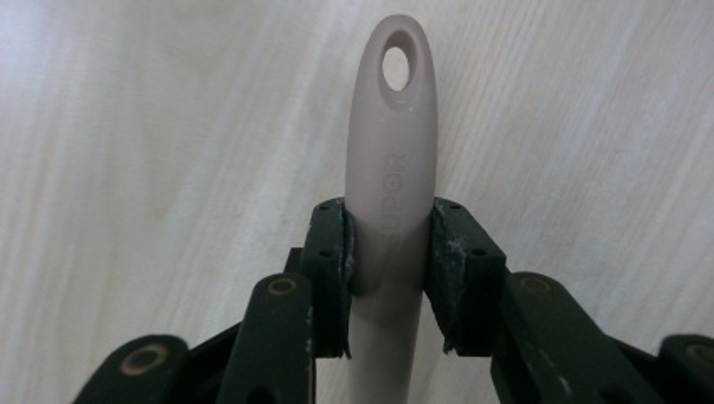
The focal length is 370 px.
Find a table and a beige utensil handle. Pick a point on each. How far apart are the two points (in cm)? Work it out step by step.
Table: pixel (127, 169), depth ≈ 14.0 cm
Beige utensil handle: pixel (391, 142), depth ≈ 8.6 cm
Difference in the image plane ≈ 9.7 cm
Depth difference = 14.0 - 8.6 = 5.4 cm
Total distance = √(difference in the image plane² + depth difference²) = √(9.7² + 5.4²) = 11.1 cm
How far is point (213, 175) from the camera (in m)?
0.137
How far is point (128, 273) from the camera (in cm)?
14.4
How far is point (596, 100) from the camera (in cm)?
12.2
